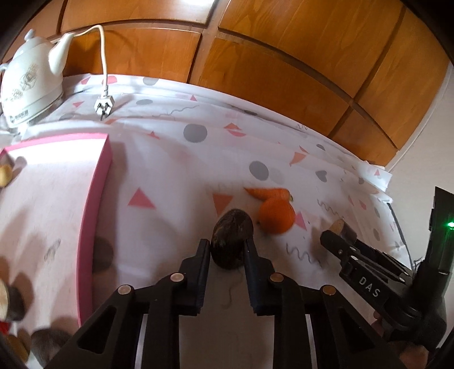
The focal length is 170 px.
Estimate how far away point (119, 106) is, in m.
0.226
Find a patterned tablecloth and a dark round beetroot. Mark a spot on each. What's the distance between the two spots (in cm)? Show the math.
Patterned tablecloth: pixel (176, 176), depth: about 17.5 cm
Dark round beetroot: pixel (231, 237), depth: about 11.8 cm
Offset in the image plane: about 7.4 cm
Depth offset = 17.5 - 11.8 = 5.7 cm
Total distance = sqrt(offset in the image plane^2 + depth offset^2) = sqrt(7.4^2 + 5.7^2) = 9.3 cm
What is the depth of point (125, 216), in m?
0.128
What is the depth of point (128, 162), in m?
0.161
